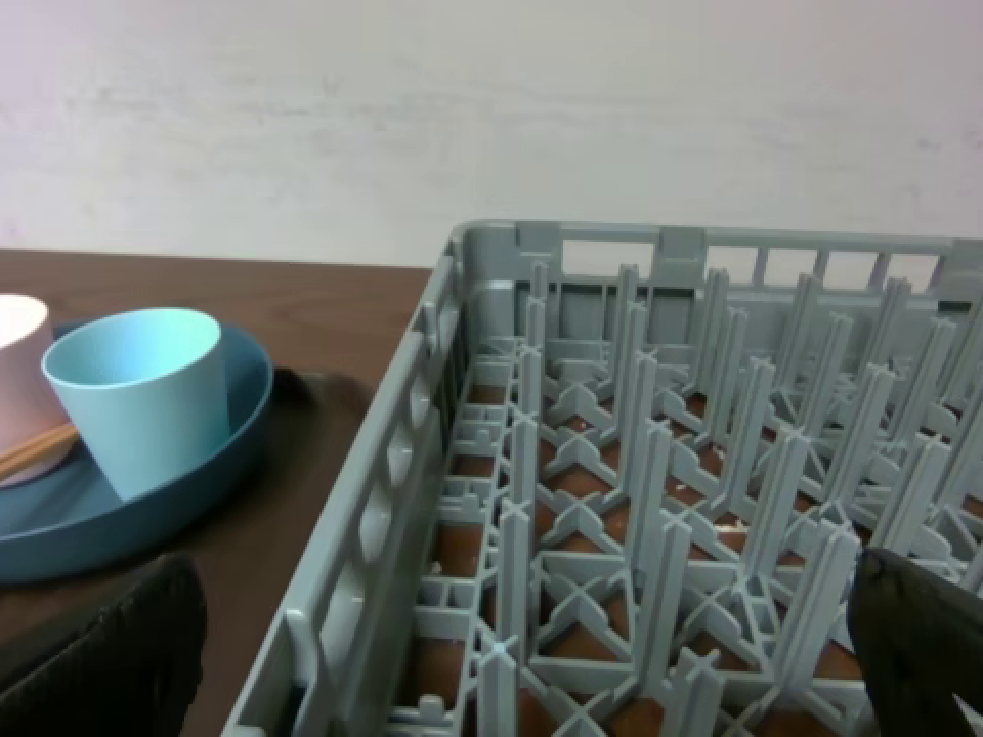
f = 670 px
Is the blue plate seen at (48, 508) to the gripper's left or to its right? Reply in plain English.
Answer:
The lateral correction needed for the blue plate seen at (48, 508) is to the left.
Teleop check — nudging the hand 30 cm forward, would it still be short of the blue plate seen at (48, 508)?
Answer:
No
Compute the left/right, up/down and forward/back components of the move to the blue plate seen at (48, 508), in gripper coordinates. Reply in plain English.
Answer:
In the end effector's own frame, reaching the blue plate seen at (48, 508) takes a move of 23.9 cm left, 13.6 cm down and 20.3 cm forward.
